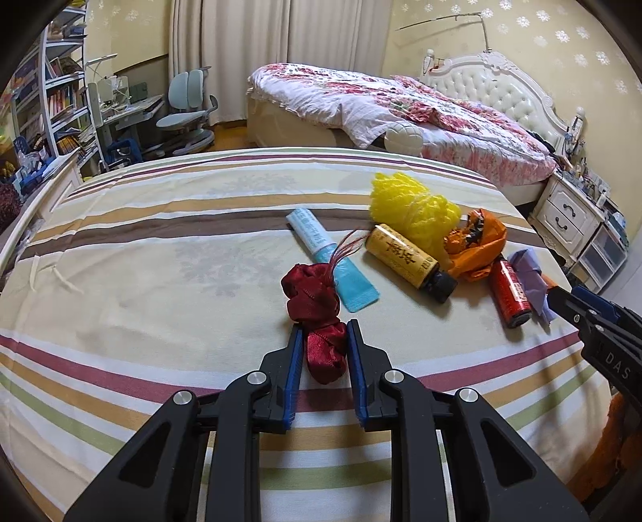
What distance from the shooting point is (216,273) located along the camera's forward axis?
0.157m

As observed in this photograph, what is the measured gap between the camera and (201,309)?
0.137 meters

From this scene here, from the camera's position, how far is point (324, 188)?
0.241m

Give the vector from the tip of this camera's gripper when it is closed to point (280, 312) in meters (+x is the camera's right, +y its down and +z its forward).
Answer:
(-0.026, -0.010, 0.012)

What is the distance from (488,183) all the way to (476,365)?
34.6cm

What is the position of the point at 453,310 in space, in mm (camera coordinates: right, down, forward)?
(89, 28, 152)

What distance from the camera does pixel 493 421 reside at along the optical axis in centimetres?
5.0

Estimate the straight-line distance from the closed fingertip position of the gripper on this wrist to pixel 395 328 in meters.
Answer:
0.044

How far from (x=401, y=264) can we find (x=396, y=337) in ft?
0.158

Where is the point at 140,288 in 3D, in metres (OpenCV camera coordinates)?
(-0.132, 0.013, 0.141)

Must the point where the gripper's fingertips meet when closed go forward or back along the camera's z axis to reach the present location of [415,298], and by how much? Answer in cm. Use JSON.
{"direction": "forward", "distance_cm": 2.6}

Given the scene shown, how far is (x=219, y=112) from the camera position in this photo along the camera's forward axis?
6.697 ft

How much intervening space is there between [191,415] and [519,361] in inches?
7.54

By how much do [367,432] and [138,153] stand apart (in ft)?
6.481

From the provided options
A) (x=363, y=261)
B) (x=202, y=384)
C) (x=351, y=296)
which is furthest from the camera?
(x=363, y=261)

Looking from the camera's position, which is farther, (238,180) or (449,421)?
(238,180)

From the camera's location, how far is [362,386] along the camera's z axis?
0.076 meters

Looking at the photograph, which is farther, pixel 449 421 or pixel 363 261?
pixel 363 261

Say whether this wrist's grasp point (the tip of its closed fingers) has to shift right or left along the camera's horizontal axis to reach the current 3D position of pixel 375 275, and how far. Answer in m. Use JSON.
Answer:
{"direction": "right", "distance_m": 0.036}

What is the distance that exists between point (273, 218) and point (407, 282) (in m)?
0.119

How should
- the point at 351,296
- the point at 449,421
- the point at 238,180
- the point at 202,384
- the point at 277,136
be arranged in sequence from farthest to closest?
1. the point at 277,136
2. the point at 238,180
3. the point at 351,296
4. the point at 202,384
5. the point at 449,421

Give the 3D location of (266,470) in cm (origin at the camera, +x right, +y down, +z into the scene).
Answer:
(-2.6, 9.1, 8.2)

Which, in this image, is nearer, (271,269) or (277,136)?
(271,269)

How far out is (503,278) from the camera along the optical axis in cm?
15.3

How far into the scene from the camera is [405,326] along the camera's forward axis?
0.466 feet

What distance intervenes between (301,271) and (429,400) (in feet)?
0.284

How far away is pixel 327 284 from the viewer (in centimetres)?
12.0
